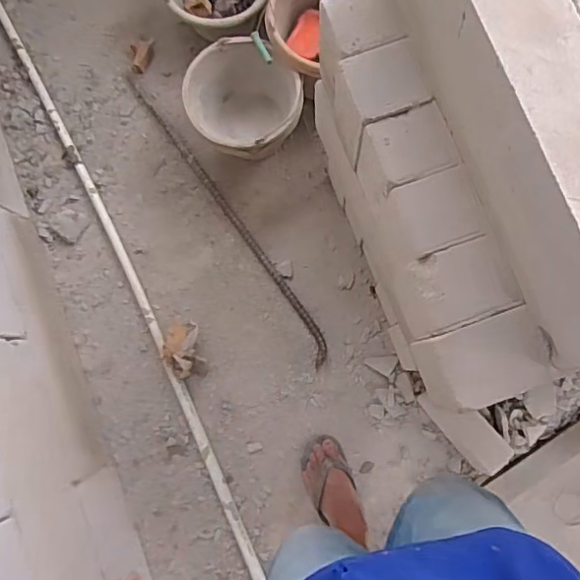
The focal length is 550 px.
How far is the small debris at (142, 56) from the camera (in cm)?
139.0
